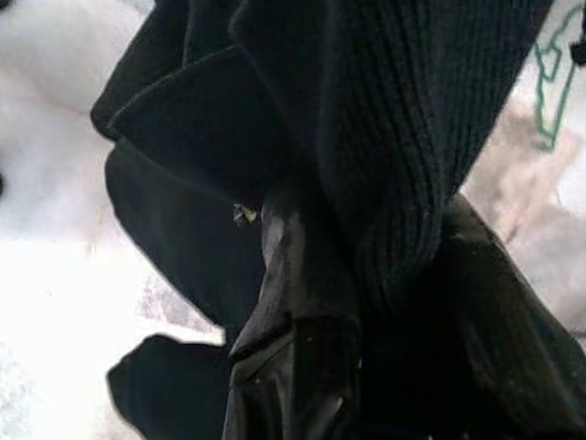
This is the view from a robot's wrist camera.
Which is more close to camera, the spot at pixel x=513, y=215 or the spot at pixel x=68, y=418?
(A) the spot at pixel x=513, y=215
(B) the spot at pixel x=68, y=418
-> (B)
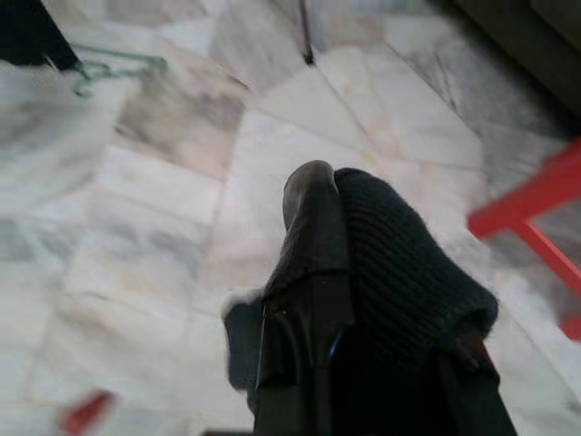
Which is more close to camera, the spot at pixel x=104, y=38 or the spot at pixel x=246, y=260?
(A) the spot at pixel x=104, y=38
(B) the spot at pixel x=246, y=260
-> (B)
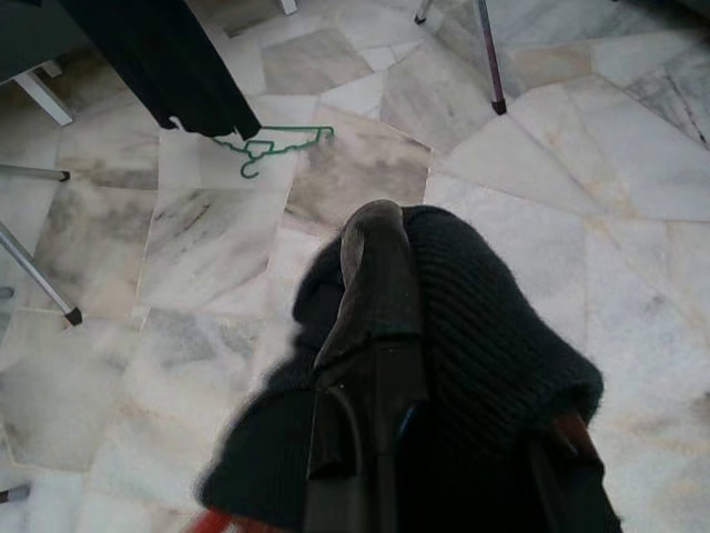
Which is more close to camera, the spot at pixel x=663, y=480 or the spot at pixel x=700, y=29?
(A) the spot at pixel x=663, y=480
(B) the spot at pixel x=700, y=29
-> (A)
